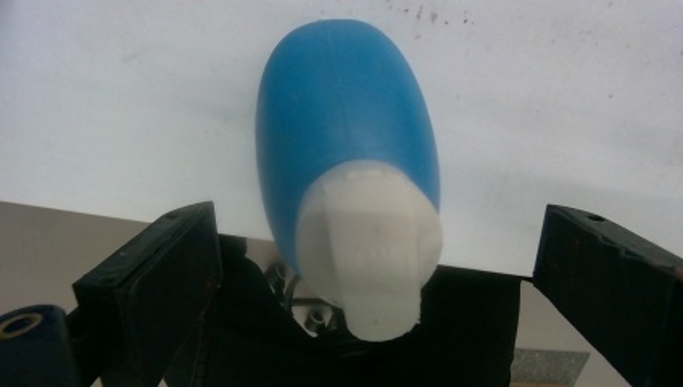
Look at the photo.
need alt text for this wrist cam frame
A blue bottle with a whitish cap between two dark gripper jaws.

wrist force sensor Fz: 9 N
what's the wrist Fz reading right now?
The wrist Fz reading is 9 N.

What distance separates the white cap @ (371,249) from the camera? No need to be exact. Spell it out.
Seven centimetres.

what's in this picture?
A rounded blue bottle with a translucent white cap sits on a white surface, with black gripper jaws on either side and some dark material below it.

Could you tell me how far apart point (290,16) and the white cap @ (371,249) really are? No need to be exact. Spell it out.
Nineteen centimetres.

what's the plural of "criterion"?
The plural of "criterion" is "criteria".

